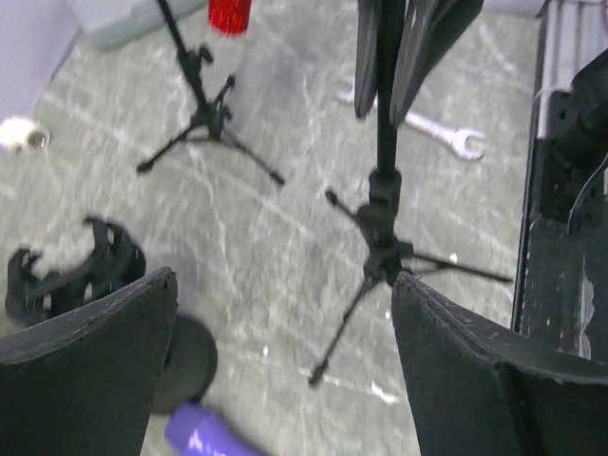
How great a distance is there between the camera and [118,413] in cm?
10.1

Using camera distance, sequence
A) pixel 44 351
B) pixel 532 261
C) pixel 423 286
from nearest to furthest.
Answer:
pixel 44 351 → pixel 423 286 → pixel 532 261

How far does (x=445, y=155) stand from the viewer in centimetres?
54.5

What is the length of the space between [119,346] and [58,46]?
726mm

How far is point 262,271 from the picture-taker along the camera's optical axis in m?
0.493

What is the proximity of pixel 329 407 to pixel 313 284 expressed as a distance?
0.134 m

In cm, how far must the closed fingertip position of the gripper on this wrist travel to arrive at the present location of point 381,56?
10.0

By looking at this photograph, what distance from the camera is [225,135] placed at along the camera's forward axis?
22.53 inches

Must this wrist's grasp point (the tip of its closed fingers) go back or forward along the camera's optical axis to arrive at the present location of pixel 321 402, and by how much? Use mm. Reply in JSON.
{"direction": "forward", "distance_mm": 283}

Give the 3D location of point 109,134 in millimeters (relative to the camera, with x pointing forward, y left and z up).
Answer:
(585, 279, 134)

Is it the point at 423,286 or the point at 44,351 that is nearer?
the point at 44,351

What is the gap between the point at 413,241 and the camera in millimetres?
499

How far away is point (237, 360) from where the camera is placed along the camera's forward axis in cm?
45.3

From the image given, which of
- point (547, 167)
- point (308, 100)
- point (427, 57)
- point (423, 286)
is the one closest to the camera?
point (423, 286)

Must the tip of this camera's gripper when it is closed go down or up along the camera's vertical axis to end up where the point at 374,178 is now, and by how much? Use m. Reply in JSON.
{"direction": "up", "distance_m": 0.047}

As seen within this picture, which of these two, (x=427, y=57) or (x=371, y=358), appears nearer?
(x=427, y=57)

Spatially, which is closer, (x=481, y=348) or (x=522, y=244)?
(x=481, y=348)

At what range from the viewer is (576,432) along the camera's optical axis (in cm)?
5.4

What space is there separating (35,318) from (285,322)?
24.9cm

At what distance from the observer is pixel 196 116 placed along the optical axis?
0.507 metres

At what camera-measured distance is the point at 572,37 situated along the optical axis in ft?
2.019

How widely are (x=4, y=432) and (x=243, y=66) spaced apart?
0.627 meters

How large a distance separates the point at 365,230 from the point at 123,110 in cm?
48.9

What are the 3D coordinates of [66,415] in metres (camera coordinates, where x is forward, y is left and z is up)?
(0.079, 0.047, -0.037)

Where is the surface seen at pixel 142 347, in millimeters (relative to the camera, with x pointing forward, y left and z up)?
(116, 46, -34)

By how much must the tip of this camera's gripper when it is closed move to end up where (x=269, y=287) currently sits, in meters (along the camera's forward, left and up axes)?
(0.336, 0.034, -0.052)

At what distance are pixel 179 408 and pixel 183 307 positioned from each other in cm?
11.0
